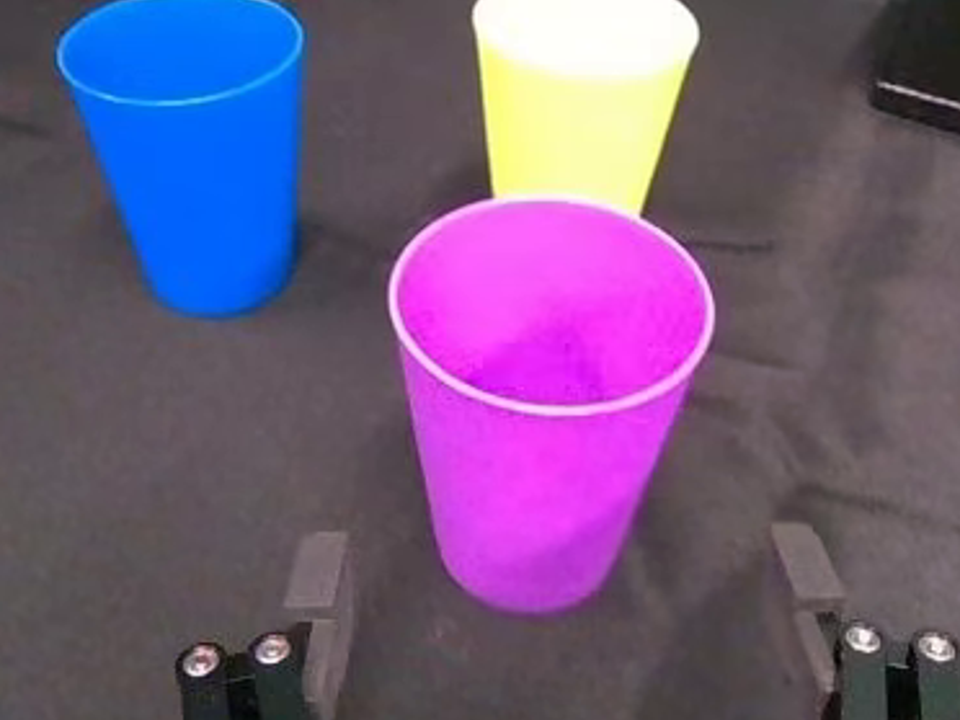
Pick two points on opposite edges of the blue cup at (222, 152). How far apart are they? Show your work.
Actual span ≈ 5.3 cm
Opposite edges: (96, 152), (298, 152)
Span in the image = 298 − 96 = 202 px
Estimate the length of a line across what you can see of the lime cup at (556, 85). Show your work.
Actual span ≈ 5.7 cm
Opposite edges: (478, 76), (678, 100)
Span in the image = √((678 − 478)² + (100 − 76)²) = 201 px
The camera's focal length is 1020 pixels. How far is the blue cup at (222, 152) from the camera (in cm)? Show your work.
Distance from the camera = focal length × actual span / span in the image = 1020 × 5.3 / 202 = 26.8 cm
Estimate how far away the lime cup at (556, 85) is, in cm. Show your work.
Distance from the camera = focal length × actual span / span in the image = 1020 × 5.7 / 201 = 28.9 cm
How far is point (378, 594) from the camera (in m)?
0.24
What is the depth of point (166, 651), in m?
0.23
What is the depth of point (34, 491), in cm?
25.7
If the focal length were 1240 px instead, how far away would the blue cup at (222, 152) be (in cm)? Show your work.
Distance from the camera = focal length × actual span / span in the image = 1240 × 5.3 / 202 = 32.5 cm
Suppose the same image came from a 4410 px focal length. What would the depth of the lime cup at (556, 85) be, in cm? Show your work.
Distance from the camera = focal length × actual span / span in the image = 4410 × 5.7 / 201 = 125.1 cm
